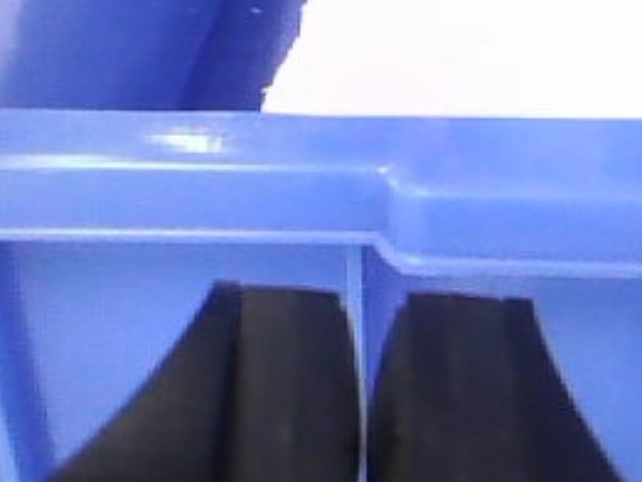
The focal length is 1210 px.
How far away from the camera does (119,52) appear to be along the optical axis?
1.308ft

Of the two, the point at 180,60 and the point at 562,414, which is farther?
the point at 180,60

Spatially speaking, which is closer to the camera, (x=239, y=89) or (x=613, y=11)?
(x=613, y=11)

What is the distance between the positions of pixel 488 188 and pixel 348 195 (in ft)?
0.065

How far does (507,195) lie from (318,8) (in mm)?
259

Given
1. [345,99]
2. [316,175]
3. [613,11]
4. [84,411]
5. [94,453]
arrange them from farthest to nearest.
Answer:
[613,11] → [345,99] → [84,411] → [316,175] → [94,453]

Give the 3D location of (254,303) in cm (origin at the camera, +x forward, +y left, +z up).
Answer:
(11.2, 0.6, -0.6)

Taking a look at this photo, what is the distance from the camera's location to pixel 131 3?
16.30 inches

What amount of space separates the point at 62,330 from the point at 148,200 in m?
0.047

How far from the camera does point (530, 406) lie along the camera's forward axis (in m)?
0.097

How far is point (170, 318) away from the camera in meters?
0.211

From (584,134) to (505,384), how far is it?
0.294 ft

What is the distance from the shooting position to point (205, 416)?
93mm

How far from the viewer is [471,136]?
0.178 m

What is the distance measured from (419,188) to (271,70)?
0.365 metres

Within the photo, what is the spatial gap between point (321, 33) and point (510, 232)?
24.0 cm

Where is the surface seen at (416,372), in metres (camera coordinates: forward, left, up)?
(0.100, -0.008, -0.011)

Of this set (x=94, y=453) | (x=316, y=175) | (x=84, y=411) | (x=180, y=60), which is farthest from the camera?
(x=180, y=60)

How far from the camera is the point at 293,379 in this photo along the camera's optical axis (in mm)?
101

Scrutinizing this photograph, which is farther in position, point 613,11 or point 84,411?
point 613,11

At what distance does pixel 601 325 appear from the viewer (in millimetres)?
201

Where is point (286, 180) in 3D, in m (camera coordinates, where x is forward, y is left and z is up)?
(0.172, 0.005, 0.009)

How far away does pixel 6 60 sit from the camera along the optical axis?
11.21 inches
